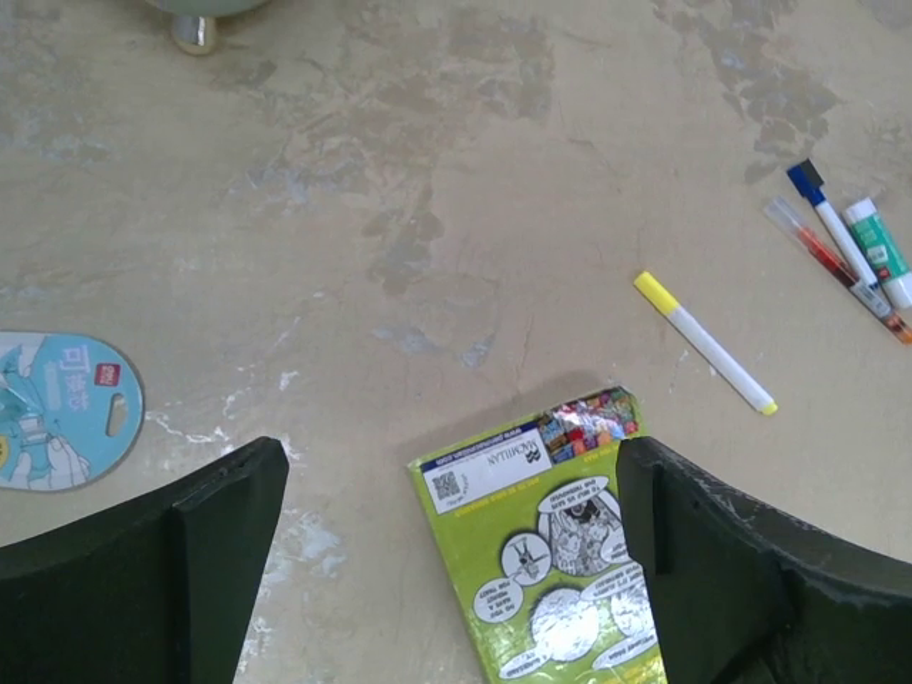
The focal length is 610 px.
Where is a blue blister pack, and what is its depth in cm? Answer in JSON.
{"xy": [7, 406], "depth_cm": 30.8}
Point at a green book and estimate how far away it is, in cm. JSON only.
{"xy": [535, 563], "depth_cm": 32.4}
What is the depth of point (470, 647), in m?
0.333
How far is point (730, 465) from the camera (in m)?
0.386
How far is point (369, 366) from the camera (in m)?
0.352
